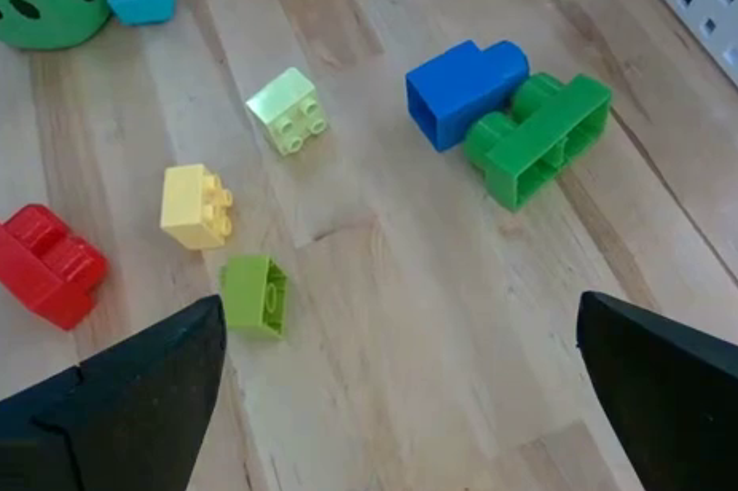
Q1. Measuring in pixels up from the bottom edge of the photo, is the small blue brick at (461, 85) at a lesser height than the yellow brick at (196, 196)?
(A) no
(B) yes
A1. A

Q2. If the photo were flipped upside down, which of the yellow brick at (196, 196) or the small blue brick at (461, 85) would end up nearer the top edge?
(A) the small blue brick
(B) the yellow brick
A2. B

Q3. Which way would a fan aimed from the small green brick at (284, 106) at the small blue brick at (461, 85) push the air, left or right as seen by the camera?
(A) left
(B) right
A3. B

Q4. If this photo were rotated a quarter turn anticlockwise, which part would the yellow brick at (196, 196) end up in, top or bottom?
(A) top
(B) bottom
A4. B

Q5. After rotating this photo by 360 degrees, is the yellow brick at (196, 196) to the right or left of the small blue brick at (461, 85)?
(A) left
(B) right
A5. A

